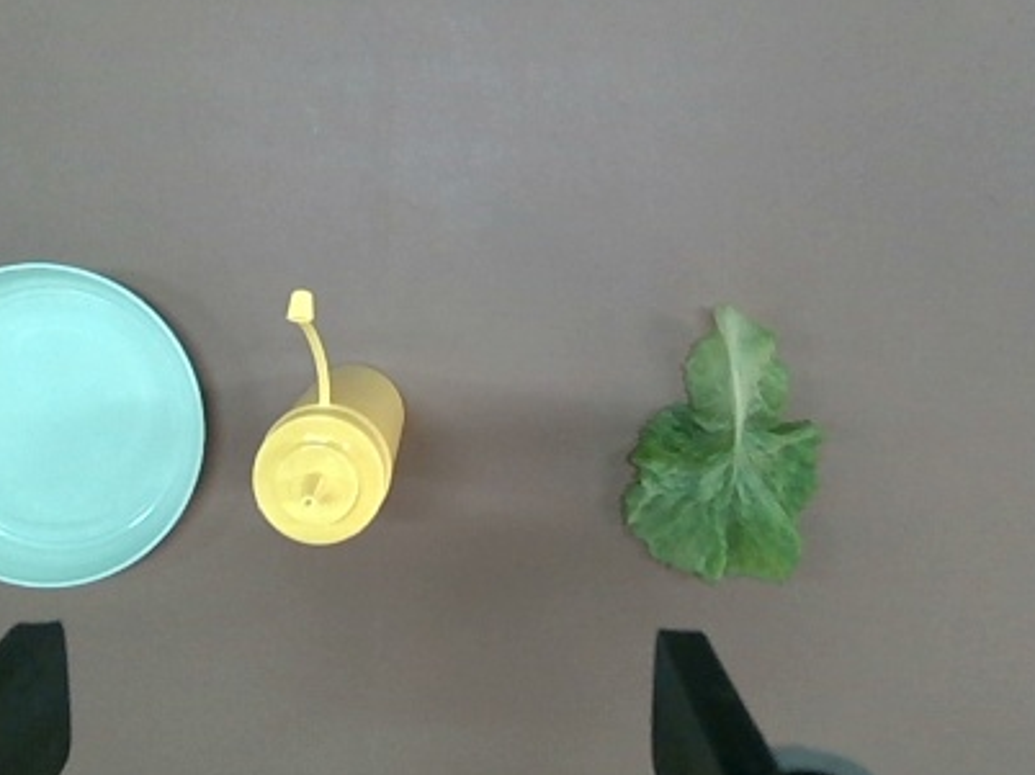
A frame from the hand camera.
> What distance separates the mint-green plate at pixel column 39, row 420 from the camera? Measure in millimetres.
617 millimetres
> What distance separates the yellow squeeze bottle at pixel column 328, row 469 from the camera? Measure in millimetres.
448 millimetres
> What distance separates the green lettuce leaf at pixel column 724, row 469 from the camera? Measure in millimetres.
605 millimetres
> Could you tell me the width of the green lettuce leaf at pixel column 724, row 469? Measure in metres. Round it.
0.11 metres
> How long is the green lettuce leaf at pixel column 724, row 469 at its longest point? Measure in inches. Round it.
6 inches
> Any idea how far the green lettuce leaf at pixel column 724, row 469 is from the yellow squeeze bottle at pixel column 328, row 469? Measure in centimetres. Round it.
27 centimetres
